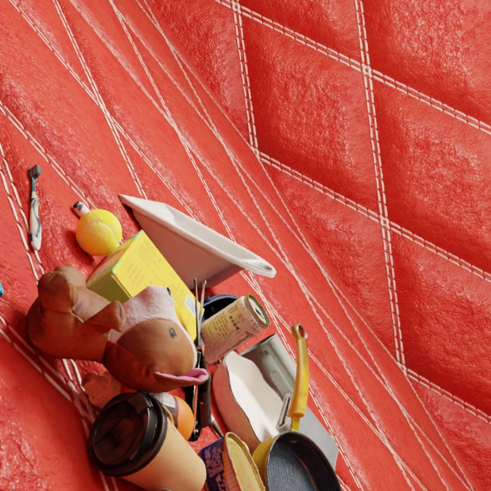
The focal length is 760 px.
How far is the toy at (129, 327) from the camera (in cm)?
82.0
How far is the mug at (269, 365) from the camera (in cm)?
132.8
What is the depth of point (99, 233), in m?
1.038
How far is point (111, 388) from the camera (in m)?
0.839
